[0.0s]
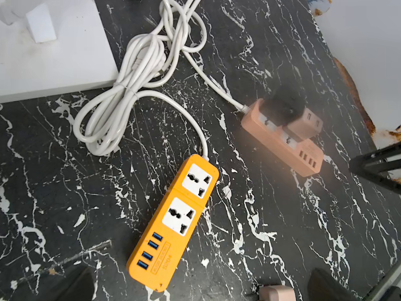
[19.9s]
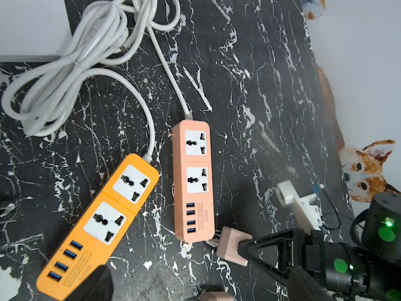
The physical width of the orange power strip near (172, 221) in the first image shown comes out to 0.051 m.
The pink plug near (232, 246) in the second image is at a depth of 0.313 m.
